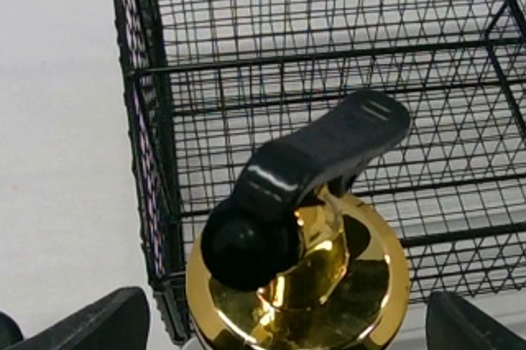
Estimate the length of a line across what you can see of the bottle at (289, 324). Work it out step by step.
Real size ≈ 3.1 cm
Opposite edges: (195, 321), (399, 329)
Size in pixels = sqrt((399 - 195)^2 + (329 - 321)^2) = 204 px
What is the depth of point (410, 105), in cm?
44.8
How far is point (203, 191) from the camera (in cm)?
40.8
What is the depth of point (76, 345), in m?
0.106
